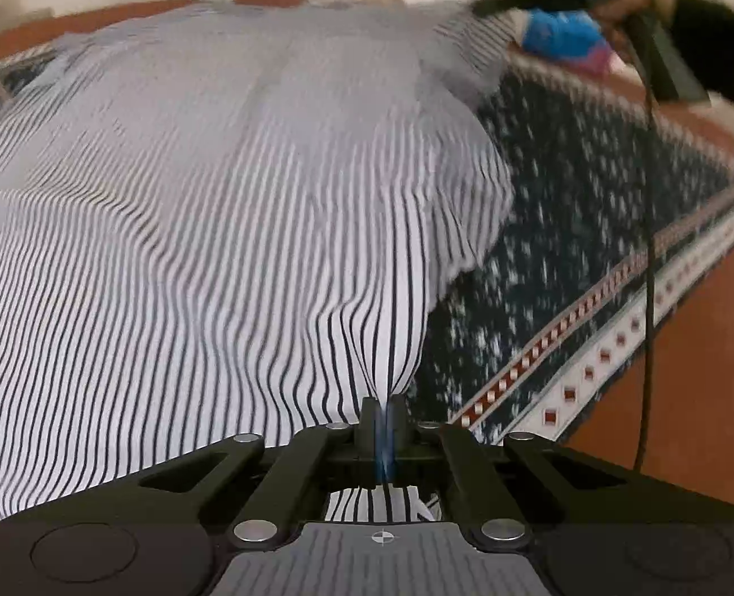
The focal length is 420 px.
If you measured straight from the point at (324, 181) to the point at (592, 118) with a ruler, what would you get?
301 mm

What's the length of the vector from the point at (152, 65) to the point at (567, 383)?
442 mm

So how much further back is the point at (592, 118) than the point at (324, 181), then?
101 mm

